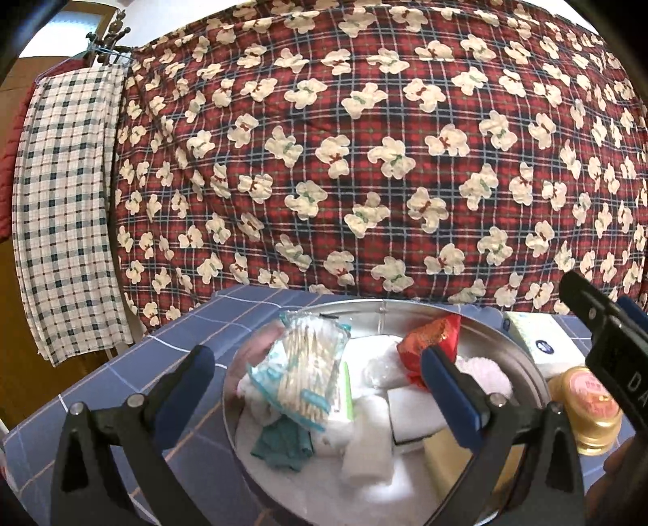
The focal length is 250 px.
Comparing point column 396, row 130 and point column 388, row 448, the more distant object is point column 396, row 130.
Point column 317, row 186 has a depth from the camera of 16.1 inches.
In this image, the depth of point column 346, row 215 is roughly 16.3 inches.
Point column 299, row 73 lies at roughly 14.0 inches from the camera.
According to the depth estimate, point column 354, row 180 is 15.1 inches from the camera.
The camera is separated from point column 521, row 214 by 12.5 inches.
